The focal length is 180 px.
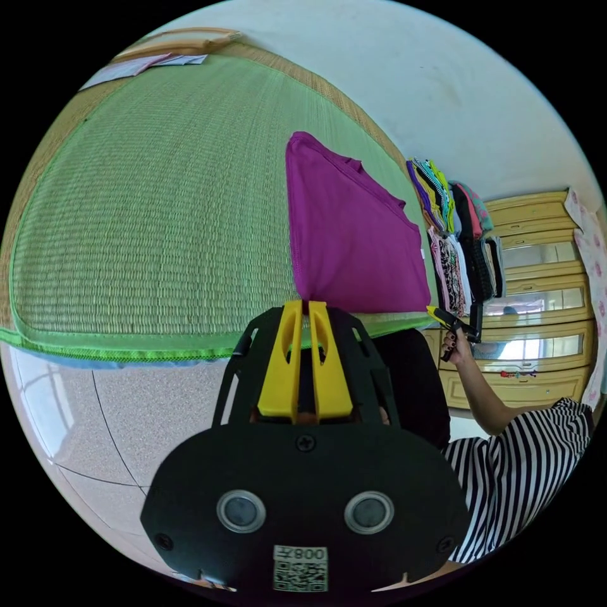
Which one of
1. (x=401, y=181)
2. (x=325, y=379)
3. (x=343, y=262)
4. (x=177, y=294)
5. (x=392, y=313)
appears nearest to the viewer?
(x=325, y=379)

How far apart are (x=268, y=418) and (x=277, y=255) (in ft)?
0.52

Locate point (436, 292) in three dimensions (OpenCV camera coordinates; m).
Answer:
(0.547, -0.072, 0.624)

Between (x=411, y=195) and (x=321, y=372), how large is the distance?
83.3 centimetres

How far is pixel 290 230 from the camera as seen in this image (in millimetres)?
196

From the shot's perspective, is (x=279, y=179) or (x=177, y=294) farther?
(x=279, y=179)

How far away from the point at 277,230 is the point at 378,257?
0.19 meters

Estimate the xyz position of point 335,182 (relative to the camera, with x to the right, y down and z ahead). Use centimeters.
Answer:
(4.8, -20.3, 24.0)

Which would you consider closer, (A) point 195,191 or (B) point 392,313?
(A) point 195,191

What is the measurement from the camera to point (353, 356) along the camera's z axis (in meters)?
0.08

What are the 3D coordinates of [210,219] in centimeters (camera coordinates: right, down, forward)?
(-9.0, -8.6, 14.2)

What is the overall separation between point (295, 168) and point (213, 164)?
0.11 m

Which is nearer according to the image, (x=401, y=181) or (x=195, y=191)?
(x=195, y=191)

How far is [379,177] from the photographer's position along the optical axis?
1.249ft

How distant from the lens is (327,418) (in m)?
0.06

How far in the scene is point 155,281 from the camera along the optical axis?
11.1 cm

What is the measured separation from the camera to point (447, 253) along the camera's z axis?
0.59 metres

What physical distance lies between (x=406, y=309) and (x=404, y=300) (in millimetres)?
21

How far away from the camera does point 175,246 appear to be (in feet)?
0.40

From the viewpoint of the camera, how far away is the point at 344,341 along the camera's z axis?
8.9 cm

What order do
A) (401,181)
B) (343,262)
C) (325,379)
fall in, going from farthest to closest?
(401,181) → (343,262) → (325,379)

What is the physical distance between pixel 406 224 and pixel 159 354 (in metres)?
0.57

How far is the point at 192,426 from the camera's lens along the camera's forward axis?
0.51m
